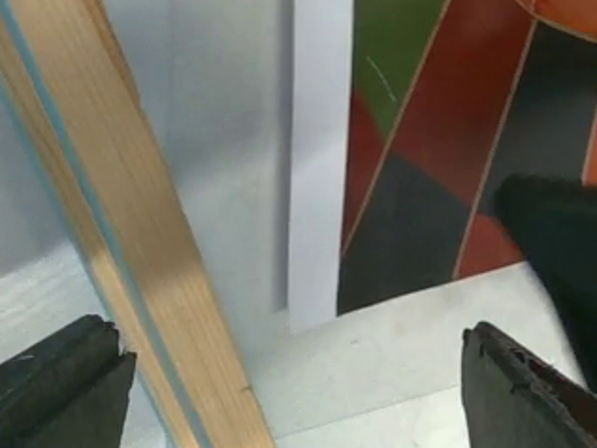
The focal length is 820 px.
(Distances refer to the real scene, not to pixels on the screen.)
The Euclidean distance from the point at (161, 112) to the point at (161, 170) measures 0.023 meters.
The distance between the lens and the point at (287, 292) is 0.206 meters.
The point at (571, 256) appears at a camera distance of 0.176 meters.
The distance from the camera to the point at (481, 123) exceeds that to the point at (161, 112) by 0.048 meters.
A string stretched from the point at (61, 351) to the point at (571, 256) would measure 0.110 meters.
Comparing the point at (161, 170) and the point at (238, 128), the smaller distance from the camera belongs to the point at (161, 170).
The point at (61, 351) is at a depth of 0.122 meters.
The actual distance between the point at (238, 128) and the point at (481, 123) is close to 0.073 meters.
